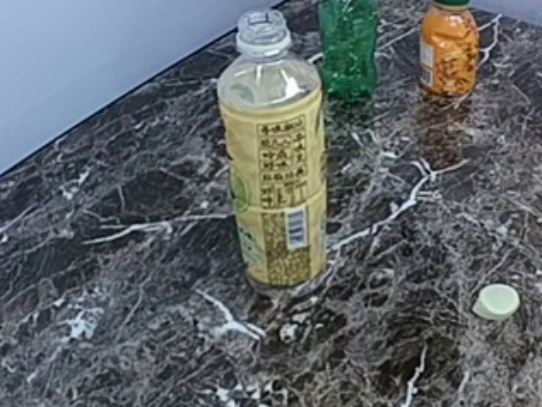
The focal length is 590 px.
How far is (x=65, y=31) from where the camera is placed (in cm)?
63.1

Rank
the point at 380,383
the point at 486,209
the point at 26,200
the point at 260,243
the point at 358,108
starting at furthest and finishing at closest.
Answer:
the point at 358,108, the point at 26,200, the point at 486,209, the point at 260,243, the point at 380,383

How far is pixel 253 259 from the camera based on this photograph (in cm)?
41.8

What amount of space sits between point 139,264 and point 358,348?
19.5cm

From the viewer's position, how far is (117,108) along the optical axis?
2.212ft

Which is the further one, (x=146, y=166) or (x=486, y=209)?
(x=146, y=166)

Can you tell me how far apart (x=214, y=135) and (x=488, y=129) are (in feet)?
0.938

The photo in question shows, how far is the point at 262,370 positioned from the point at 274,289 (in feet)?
0.236

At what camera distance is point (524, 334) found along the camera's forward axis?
1.286ft

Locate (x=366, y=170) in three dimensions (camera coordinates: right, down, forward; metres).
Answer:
(0.090, -0.031, 0.546)

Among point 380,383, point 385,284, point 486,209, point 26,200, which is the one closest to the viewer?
point 380,383

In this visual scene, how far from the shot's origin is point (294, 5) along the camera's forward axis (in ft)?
2.795

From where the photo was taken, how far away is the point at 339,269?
45.6 centimetres

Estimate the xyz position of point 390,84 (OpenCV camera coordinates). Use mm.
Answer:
(138, -135, 656)

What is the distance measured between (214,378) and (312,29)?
0.543m

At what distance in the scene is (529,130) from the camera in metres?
0.571

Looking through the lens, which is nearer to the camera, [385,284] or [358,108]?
[385,284]

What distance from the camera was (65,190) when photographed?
56.1cm

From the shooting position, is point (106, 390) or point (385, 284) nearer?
point (106, 390)

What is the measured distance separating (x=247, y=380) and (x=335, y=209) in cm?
18.3

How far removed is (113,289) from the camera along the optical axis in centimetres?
45.7

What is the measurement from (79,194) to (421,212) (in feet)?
1.062

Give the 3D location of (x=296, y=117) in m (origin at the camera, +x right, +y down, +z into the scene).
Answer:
(0.015, -0.049, 0.335)
